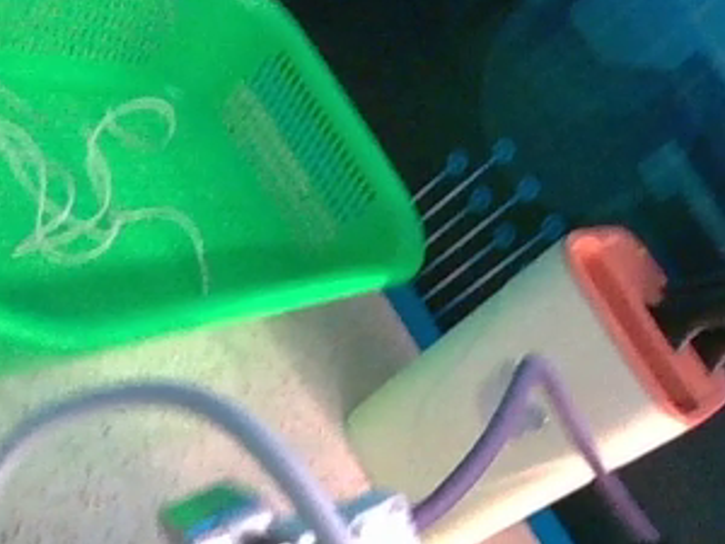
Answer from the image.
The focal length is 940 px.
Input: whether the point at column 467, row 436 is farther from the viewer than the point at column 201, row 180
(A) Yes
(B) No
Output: B
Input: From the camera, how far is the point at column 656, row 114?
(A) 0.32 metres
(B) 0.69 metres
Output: B
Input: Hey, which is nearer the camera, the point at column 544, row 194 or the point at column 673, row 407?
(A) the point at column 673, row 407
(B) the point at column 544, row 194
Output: A
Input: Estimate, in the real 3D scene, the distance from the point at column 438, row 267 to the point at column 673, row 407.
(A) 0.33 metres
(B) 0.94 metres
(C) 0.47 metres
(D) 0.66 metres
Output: A
